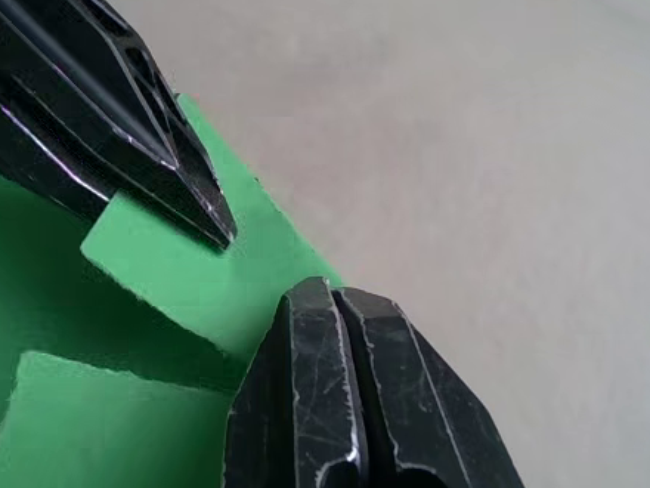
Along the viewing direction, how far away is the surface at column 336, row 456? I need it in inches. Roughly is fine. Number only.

2

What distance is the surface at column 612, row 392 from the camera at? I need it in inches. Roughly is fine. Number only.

4

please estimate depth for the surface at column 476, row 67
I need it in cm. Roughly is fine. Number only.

14

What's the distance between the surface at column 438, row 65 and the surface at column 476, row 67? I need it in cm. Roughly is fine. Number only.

1

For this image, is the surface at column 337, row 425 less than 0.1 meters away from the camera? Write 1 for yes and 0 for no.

1

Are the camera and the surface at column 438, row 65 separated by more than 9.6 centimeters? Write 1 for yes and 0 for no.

1

